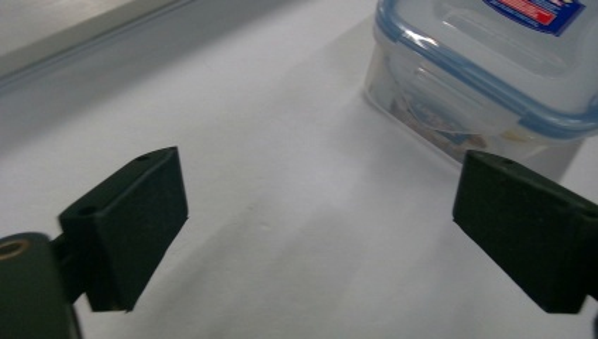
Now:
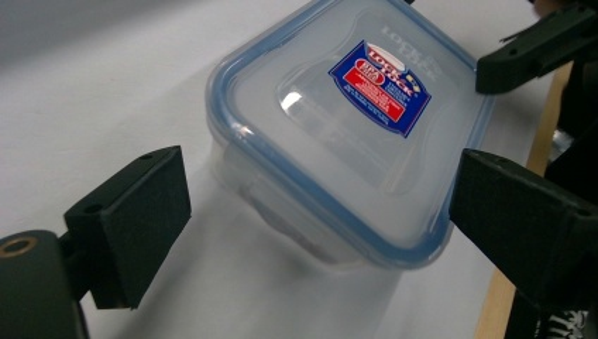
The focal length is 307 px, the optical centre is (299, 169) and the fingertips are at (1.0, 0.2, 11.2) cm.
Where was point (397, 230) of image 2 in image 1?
[557, 103]
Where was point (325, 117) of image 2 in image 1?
[476, 22]
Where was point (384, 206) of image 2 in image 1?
[542, 84]
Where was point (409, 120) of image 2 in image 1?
[561, 24]
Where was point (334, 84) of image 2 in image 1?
[482, 0]
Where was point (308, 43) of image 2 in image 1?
out of view
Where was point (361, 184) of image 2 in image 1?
[516, 68]
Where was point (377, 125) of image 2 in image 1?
[526, 27]
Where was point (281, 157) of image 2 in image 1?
[440, 47]
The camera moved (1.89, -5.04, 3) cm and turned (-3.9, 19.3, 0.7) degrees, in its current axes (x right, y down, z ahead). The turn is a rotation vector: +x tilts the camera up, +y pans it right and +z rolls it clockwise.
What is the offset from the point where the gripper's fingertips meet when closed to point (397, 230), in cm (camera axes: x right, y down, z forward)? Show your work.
In image 1: (557, 103)
Lens distortion: small
With the camera's turn undone = (557, 103) rotated by (3.9, -19.3, -0.7) degrees = (417, 93)
Disparity in y = 93 − 230 = -137 px
Pixels from centre = 93 − 169 = -76 px
Depth = (focal length × move down − pixels from centre × move ahead) / disparity = (307 × (-5.04) − (-76) × 3) / (-137) = (-1547.28 − (-228)) / (-137) = -1319.28 / (-137) = 9.6 cm
Right of the camera = (x − centre x) × depth / focal length = (397 − 299) × 9.6 / 307 = 3.1 cm
Down from the camera = (y − centre y) × depth / focal length = (230 − 169) × 9.6 / 307 = 1.9 cm
Offset = (right, down, depth) − fingertips = (3.1, 1.9, 9.6) − (1.0, 0.2, 11.2) = (2.1, 1.7, -1.6) cm
Between the fingers? maybe
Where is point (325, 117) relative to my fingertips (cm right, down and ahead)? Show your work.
In image 1: (476, 22)
Lens distortion: small
With the camera's turn undone = (476, 22) rotated by (3.9, -19.3, -0.7) degrees = (359, 14)
Disparity in y = 14 − 117 = -103 px
Pixels from centre = 14 − 169 = -155 px
Depth = (focal length × move down − pixels from centre × move ahead) / disparity = (307 × (-5.04) − (-155) × 3) / (-103) = (-1547.28 − (-465)) / (-103) = -1082.28 / (-103) = 10.5 cm
Right of the camera = (x − centre x) × depth / focal length = (325 − 299) × 10.5 / 307 = 0.9 cm
Down from the camera = (y − centre y) × depth / focal length = (117 − 169) × 10.5 / 307 = -1.8 cm
Offset = (right, down, depth) − fingertips = (0.9, -1.8, 10.5) − (1.0, 0.2, 11.2) = (-0.1, -2.0, -0.7) cm
Between the fingers? no
